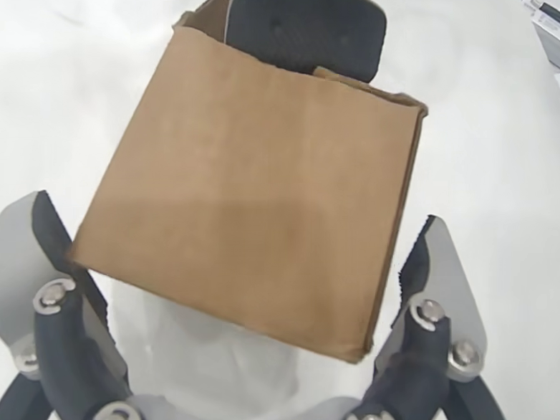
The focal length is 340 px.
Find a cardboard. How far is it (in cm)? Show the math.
Pixel: (250, 196)
Endpoints: (133, 115), (400, 216)
Span in the image = √((400 - 133)² + (216 - 115)²) = 285 px
Actual span ≈ 8.6 cm
Distance = focal length × actual span / span in the image = 340 × 8.6 / 285 = 10.3 cm
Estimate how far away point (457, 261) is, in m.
0.10
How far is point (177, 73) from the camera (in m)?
0.11
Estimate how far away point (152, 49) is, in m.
0.20
